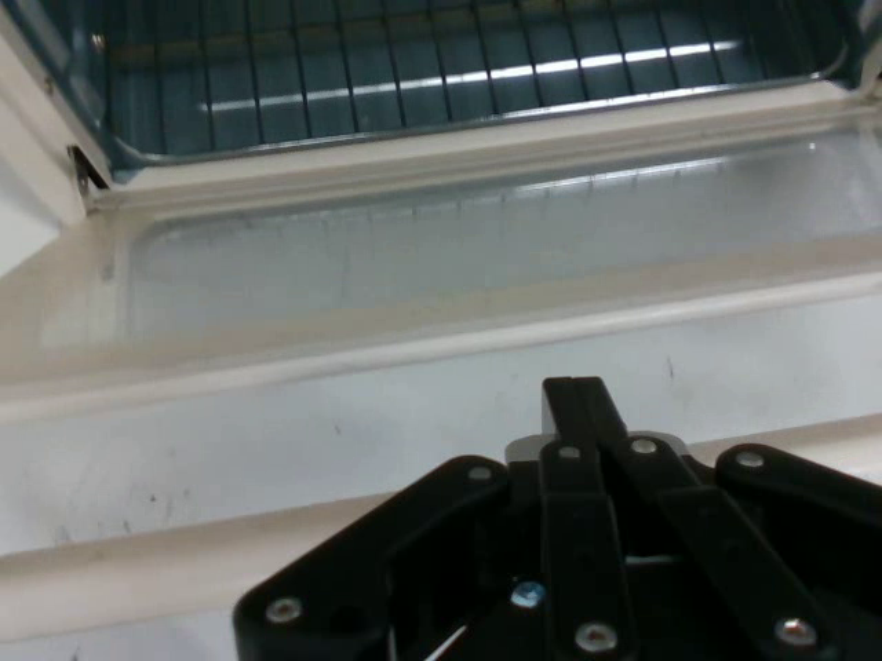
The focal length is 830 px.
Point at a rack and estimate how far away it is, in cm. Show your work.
Position in the image: (412, 68)
Endpoints: (108, 78), (797, 78)
Apparent size = 797 - 108 = 689 px
Real size ≈ 35.1 cm
Depth = focal length × real size / apparent size = 830 × 35.1 / 689 = 42.3 cm
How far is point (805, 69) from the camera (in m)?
0.45
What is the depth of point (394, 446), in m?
0.40
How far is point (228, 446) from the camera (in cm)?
40.0
